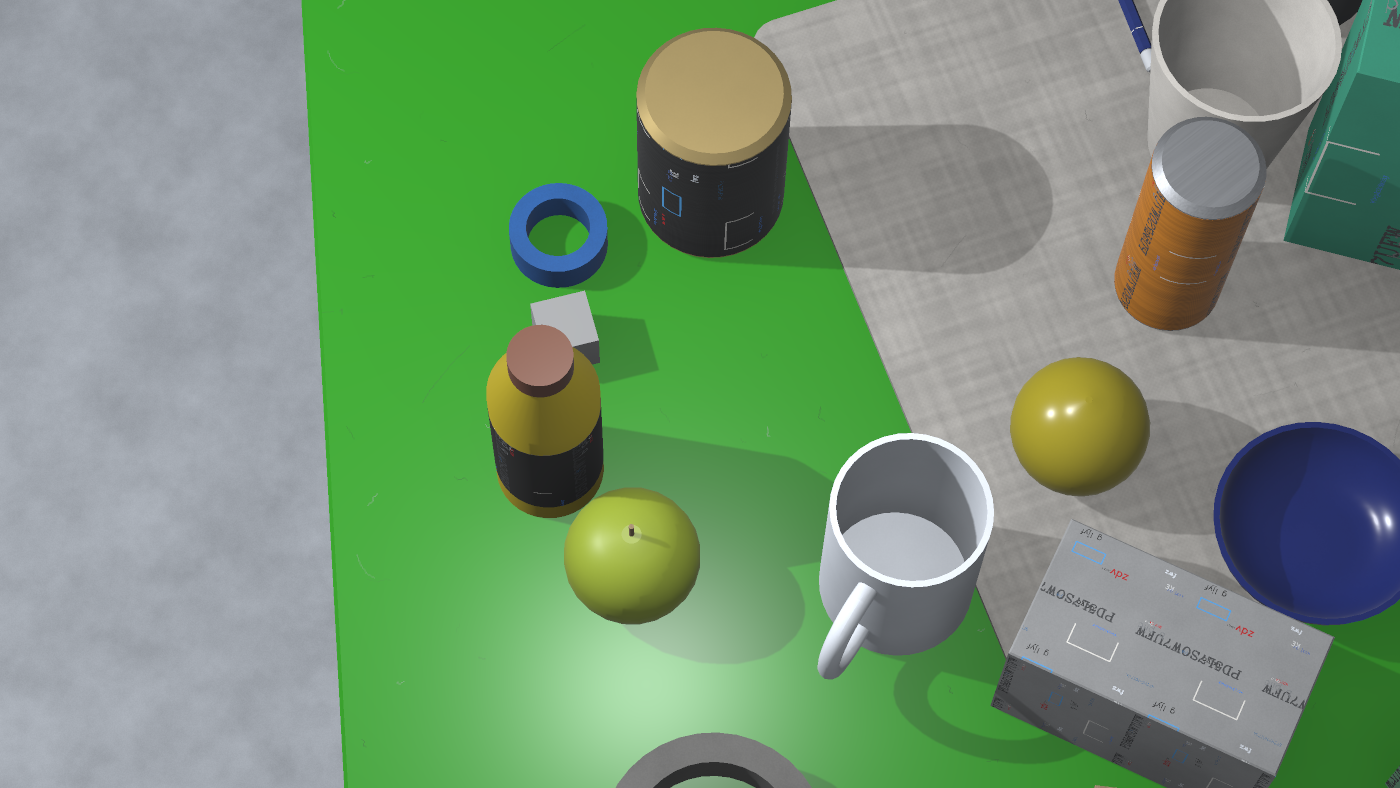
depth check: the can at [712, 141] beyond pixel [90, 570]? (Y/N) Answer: N
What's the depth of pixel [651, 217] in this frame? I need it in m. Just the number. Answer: 1.51
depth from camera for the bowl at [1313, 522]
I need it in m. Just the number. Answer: 1.46
